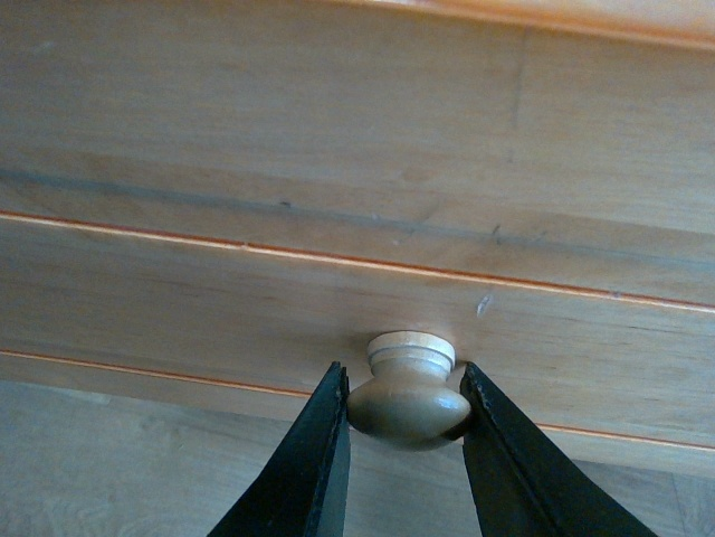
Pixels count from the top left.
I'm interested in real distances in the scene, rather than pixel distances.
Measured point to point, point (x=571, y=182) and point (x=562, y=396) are 69 mm apart.
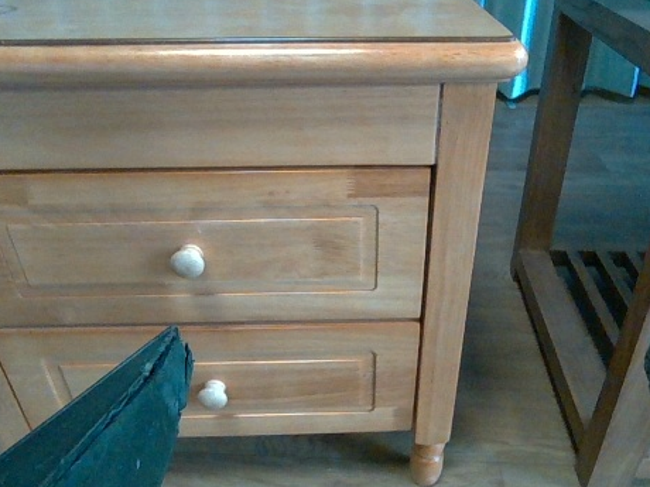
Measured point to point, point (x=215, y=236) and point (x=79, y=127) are 122 mm apart.
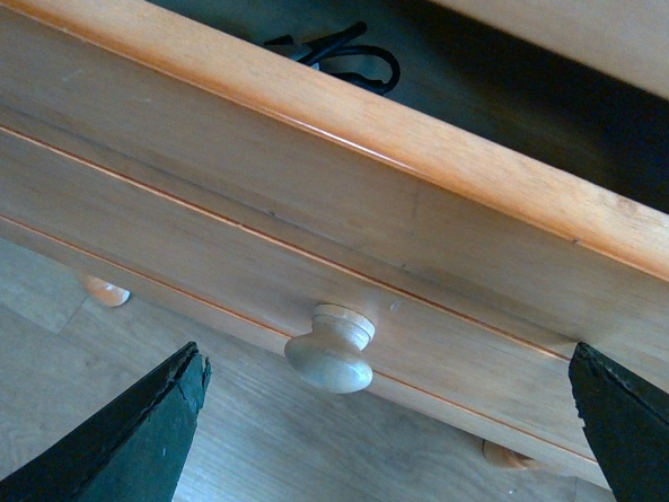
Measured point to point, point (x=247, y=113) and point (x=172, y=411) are 56 mm apart.
